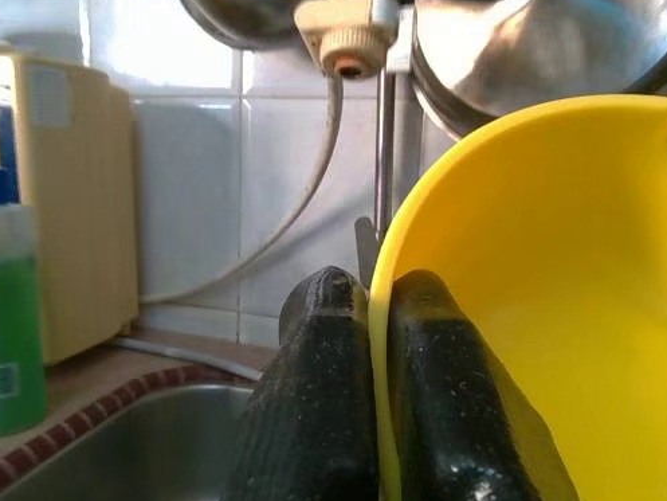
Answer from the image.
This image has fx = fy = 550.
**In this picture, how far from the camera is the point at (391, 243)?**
approximately 9.1 centimeters

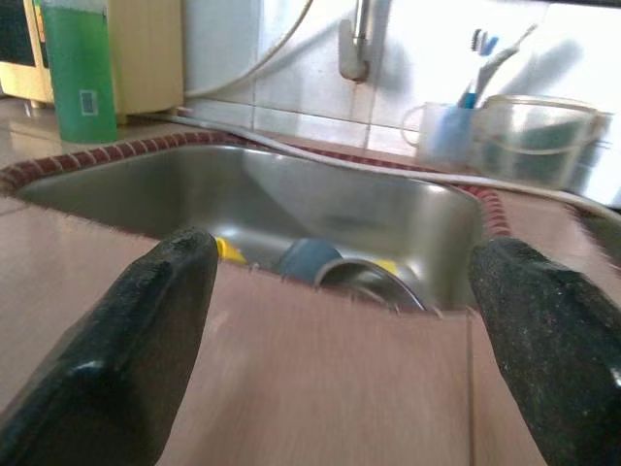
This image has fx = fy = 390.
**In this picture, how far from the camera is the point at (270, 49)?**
approximately 57.5 centimeters

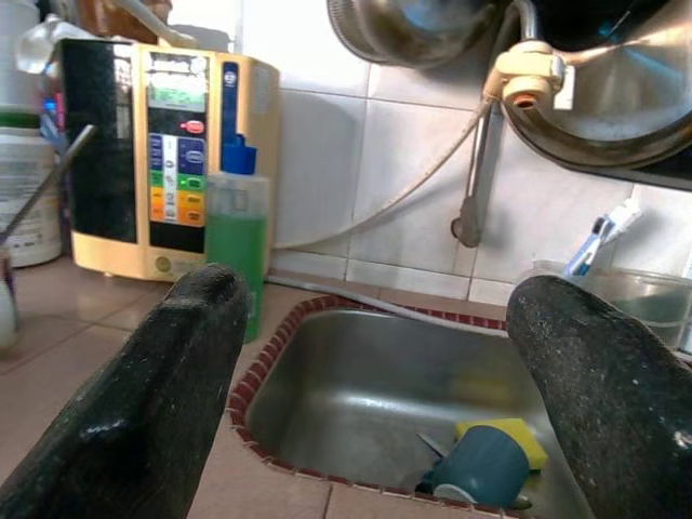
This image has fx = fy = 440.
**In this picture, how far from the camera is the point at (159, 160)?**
approximately 49.1 centimeters

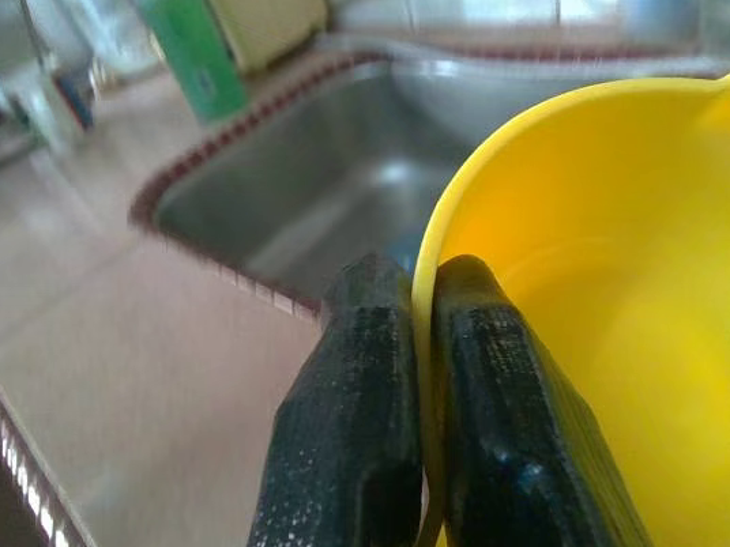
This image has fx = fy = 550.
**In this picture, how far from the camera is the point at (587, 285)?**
approximately 13.9 centimeters

